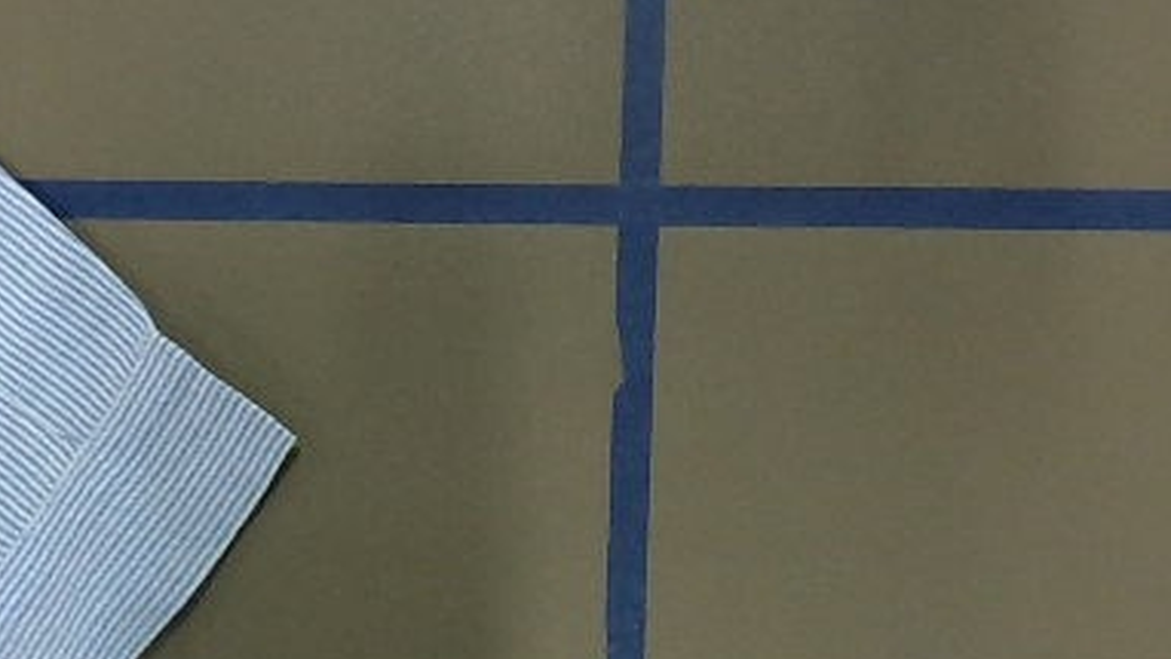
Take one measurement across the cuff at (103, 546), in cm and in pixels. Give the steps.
Real size ≈ 4.2 cm
Endpoints: (47, 509), (185, 601)
Size in pixels = √((185 - 47)² + (601 - 509)²) = 166 px
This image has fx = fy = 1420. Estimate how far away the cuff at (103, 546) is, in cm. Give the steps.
Depth = focal length × real size / size in pixels = 1420 × 4.2 / 166 = 35.9 cm
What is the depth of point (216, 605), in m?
0.36
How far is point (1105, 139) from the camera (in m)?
0.34
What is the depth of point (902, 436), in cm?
34.3
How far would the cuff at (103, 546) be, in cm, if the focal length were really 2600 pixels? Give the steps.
Depth = focal length × real size / size in pixels = 2600 × 4.2 / 166 = 65.8 cm
